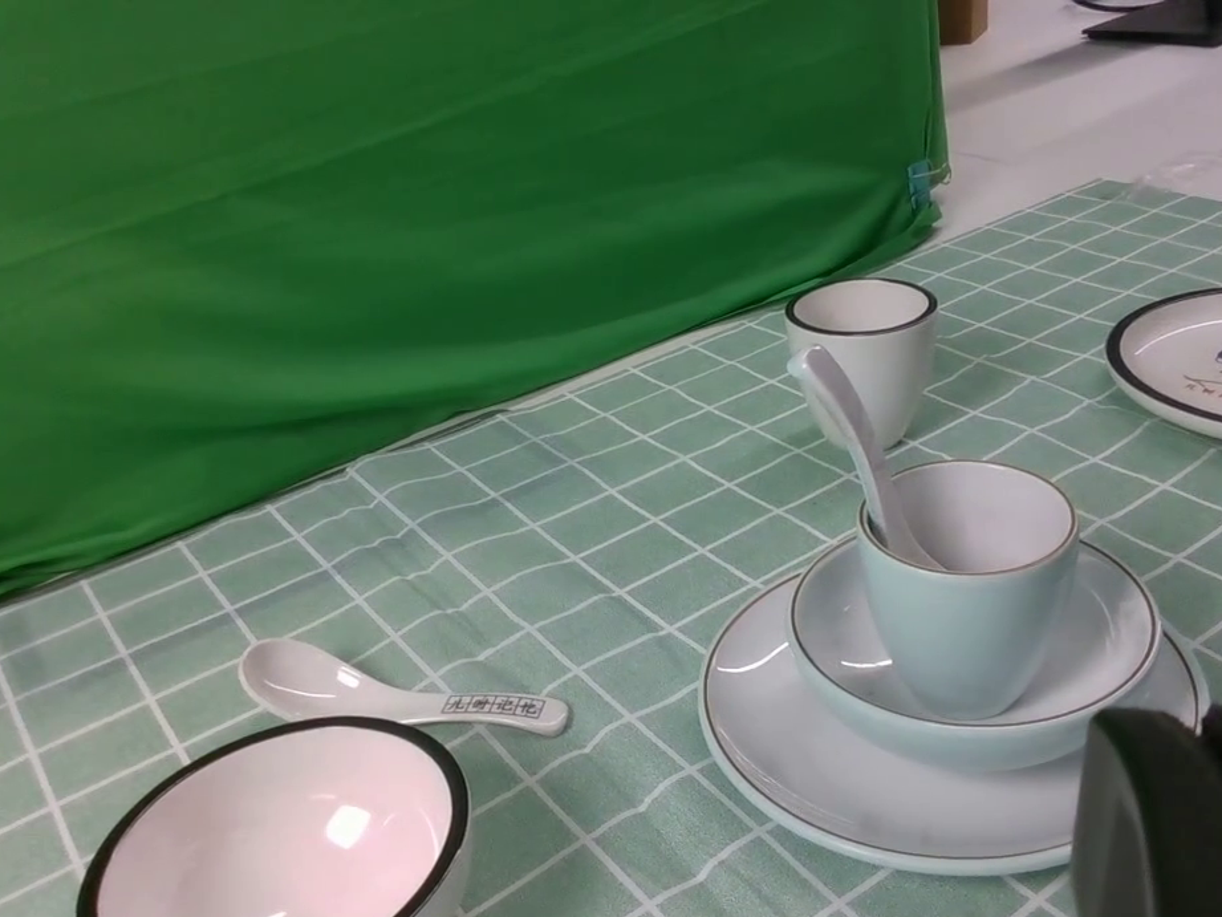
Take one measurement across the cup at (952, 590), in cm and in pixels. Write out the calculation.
Physical size ~ 6.8 cm
Edges: (867, 590), (1071, 590)
Size in the image = 1071 - 867 = 204 px
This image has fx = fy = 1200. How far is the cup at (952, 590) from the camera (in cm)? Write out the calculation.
Distance from the camera = focal length * physical size / size in the image = 1200 * 6.8 / 204 = 40.0 cm
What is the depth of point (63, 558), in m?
0.603
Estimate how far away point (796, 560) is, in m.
0.554
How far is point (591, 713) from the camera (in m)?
0.472
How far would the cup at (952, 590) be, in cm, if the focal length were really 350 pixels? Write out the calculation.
Distance from the camera = focal length * physical size / size in the image = 350 * 6.8 / 204 = 11.7 cm
